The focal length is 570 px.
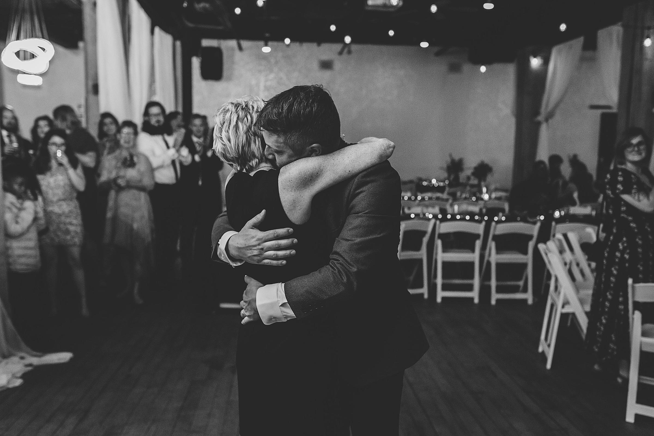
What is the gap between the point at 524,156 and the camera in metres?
10.8

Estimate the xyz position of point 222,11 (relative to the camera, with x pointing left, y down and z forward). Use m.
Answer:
(1.55, -3.05, 8.37)

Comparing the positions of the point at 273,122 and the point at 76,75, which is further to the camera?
the point at 76,75

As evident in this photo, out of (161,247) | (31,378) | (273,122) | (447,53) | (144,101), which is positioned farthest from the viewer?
(447,53)

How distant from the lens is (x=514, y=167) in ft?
36.7

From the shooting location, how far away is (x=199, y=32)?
10.6 meters

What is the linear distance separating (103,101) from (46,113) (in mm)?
7556

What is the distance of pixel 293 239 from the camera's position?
130 cm

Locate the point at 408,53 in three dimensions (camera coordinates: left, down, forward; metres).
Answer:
(-1.68, -3.39, 11.63)

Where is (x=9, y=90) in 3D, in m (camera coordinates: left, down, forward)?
(6.85, -2.76, 12.21)

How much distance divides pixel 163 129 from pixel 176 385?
3118 mm

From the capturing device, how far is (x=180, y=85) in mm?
10992

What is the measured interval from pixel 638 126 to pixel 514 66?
5213 mm

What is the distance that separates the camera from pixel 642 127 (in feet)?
21.7

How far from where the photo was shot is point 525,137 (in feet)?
35.2

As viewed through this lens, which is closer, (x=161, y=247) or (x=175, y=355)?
(x=175, y=355)

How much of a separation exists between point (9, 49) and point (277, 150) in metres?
2.63

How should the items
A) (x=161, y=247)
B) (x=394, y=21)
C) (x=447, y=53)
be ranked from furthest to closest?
(x=447, y=53)
(x=394, y=21)
(x=161, y=247)

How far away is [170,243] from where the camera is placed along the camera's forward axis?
18.6 feet

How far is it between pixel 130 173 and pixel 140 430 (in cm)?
287

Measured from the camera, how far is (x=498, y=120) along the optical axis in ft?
38.8

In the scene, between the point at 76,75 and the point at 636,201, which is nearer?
the point at 636,201

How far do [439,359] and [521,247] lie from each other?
2443mm
